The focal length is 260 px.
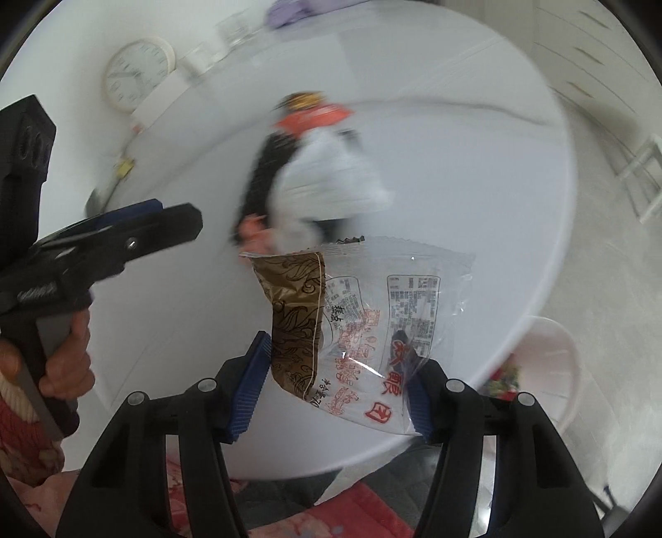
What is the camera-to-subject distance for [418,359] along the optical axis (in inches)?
3.66

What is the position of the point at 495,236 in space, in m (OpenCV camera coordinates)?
(0.128, -0.028, 0.168)

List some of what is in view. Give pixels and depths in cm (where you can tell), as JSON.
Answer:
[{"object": "white round table", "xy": [475, 186], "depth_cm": 18.4}, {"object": "pale bin", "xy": [550, 352]}, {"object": "clear plastic wrapper", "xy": [372, 298]}, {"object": "round clock", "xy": [138, 72]}]

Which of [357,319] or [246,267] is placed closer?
[357,319]

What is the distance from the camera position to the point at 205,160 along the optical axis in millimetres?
320

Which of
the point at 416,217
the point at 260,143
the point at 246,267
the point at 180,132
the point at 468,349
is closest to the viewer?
the point at 468,349

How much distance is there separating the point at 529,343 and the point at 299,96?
349mm

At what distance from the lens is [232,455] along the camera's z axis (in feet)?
0.602

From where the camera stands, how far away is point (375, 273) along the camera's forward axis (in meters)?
0.107

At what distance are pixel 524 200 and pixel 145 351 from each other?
1.470 ft

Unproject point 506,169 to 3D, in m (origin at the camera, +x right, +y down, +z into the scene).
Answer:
(0.159, -0.094, 0.177)

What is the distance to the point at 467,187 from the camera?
18.6cm

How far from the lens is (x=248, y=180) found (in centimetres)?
26.9

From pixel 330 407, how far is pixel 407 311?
0.054 m

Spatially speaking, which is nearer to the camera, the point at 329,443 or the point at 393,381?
the point at 393,381

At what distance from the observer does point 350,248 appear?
114 mm

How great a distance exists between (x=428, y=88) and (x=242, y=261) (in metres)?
0.292

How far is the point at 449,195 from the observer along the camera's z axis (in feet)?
0.622
